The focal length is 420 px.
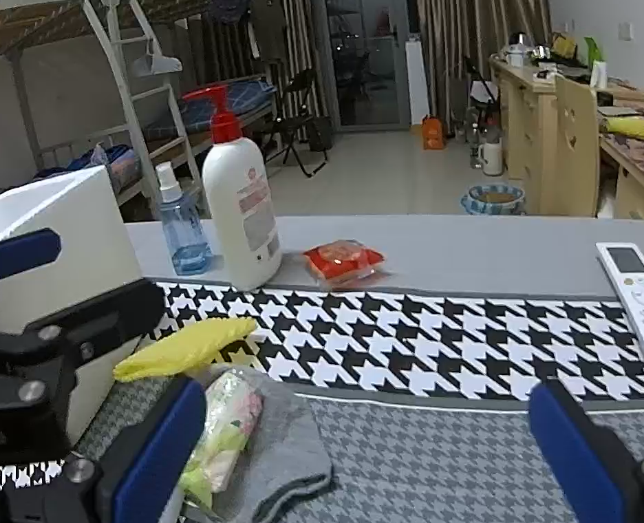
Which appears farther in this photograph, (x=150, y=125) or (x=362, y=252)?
(x=150, y=125)

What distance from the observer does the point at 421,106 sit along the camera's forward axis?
3556 millimetres

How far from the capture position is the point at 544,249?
397 millimetres

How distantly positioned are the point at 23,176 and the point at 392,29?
10.473 feet

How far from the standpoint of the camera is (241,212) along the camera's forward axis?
1.245 ft

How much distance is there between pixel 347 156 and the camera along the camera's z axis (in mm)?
3288

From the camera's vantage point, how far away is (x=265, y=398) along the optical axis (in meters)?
0.256

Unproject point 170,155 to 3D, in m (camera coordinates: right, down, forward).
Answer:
(-0.839, -0.575, 2.172)

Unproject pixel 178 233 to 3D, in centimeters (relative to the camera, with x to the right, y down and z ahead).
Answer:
(-15.9, -3.1, 44.9)

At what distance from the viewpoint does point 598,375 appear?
9.62 inches

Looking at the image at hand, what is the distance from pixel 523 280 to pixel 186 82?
13.159ft

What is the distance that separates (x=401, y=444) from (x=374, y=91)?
12.725 feet

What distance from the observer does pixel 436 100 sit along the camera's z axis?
11.116ft

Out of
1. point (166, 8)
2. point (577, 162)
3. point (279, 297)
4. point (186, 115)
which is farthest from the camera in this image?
point (186, 115)

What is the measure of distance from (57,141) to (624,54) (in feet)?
11.207

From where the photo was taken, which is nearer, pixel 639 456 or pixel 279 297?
pixel 639 456

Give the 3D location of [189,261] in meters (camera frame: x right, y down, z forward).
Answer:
(-0.151, -0.001, 0.466)

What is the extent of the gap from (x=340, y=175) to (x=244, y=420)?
9.113 feet

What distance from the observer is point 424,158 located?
117.37 inches

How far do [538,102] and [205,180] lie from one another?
1585mm

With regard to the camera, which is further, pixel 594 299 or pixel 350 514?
pixel 594 299

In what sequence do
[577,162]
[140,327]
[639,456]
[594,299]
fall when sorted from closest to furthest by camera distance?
[140,327]
[639,456]
[594,299]
[577,162]

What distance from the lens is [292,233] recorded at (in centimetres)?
51.6
